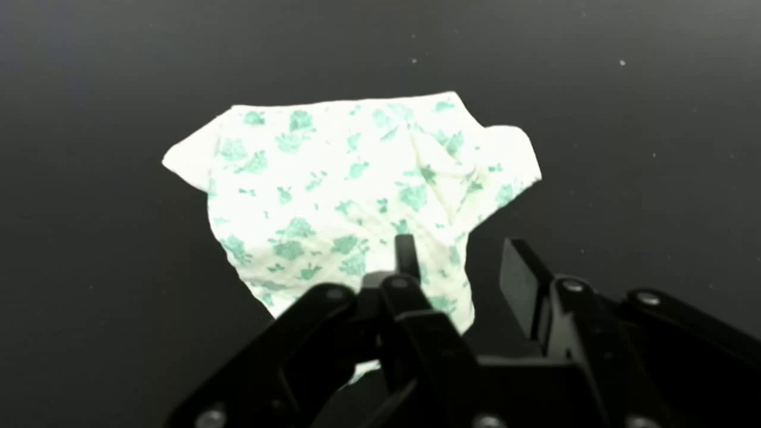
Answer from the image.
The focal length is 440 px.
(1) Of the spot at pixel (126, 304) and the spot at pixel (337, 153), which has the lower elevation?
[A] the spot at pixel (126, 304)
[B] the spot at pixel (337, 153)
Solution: A
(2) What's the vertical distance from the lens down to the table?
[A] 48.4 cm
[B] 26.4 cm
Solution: B
